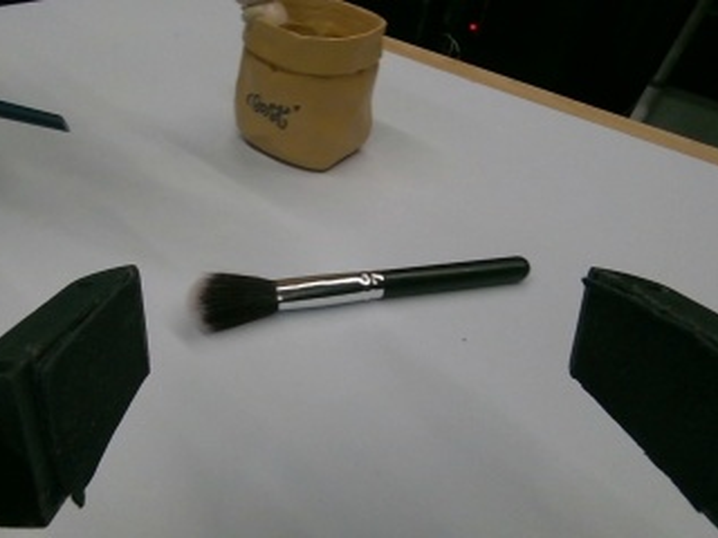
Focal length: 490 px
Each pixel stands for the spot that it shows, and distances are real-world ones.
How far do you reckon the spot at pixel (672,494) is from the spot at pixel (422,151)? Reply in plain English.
Around 0.226 metres, point to point.
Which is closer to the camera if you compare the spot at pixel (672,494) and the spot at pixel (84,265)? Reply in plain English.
The spot at pixel (672,494) is nearer the lens.
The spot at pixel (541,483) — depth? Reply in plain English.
Its depth is about 0.164 metres.
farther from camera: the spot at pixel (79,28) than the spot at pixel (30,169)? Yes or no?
Yes
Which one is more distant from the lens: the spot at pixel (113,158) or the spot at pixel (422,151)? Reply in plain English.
It's the spot at pixel (422,151).
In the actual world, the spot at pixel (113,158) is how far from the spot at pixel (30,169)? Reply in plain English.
~0.044 metres
